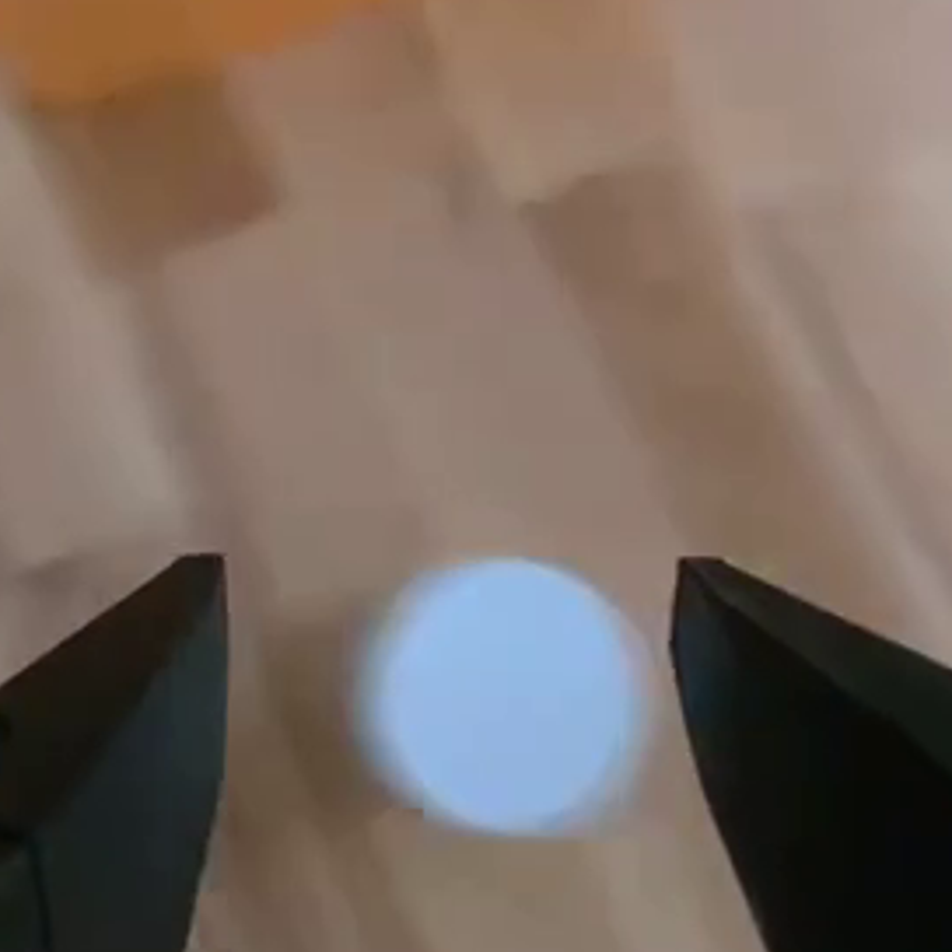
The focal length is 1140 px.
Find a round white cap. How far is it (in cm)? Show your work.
Position in the image: (505, 691)
Edge pixels: (500, 558), (500, 834)
Apparent size = 834 - 558 = 276 px
Actual size ~ 3.6 cm
Depth = focal length * actual size / apparent size = 1140 * 3.6 / 276 = 14.9 cm
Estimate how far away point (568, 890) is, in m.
0.210
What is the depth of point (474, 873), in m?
0.210
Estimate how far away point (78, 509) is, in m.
0.226
